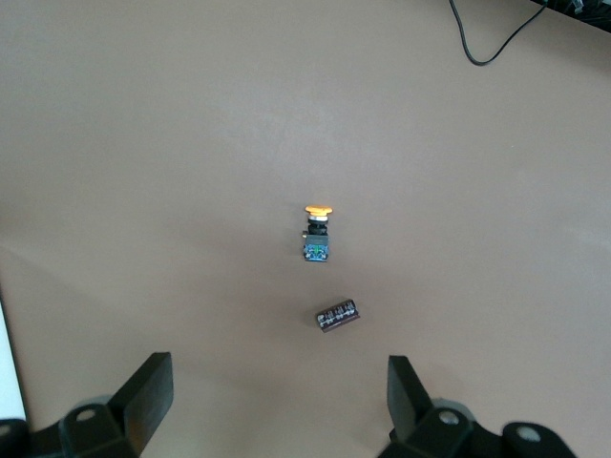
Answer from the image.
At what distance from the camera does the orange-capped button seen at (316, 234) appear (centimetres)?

53.5 cm

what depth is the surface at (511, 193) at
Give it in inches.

21.9 in

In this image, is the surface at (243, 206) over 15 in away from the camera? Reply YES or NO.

YES

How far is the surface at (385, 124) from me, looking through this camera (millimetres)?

542 mm

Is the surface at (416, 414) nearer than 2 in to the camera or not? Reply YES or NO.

NO

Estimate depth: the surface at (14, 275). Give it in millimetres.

563 mm

